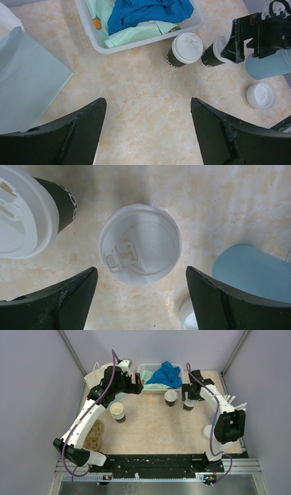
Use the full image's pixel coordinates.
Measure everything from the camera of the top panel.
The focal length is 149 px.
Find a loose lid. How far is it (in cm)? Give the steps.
Location: (261, 95)
Opposite edges: (245, 95), (275, 95)
Size in pixels = 275 − 245 = 30 px
Real size ≈ 10.3 cm
Distance from the camera = focal length × real size / size in pixels = 149 × 10.3 / 30 = 51.2 cm
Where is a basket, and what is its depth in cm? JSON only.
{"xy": [147, 41], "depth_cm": 40.6}
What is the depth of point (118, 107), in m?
0.46
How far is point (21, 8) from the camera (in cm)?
45.7
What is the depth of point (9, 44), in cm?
20.1
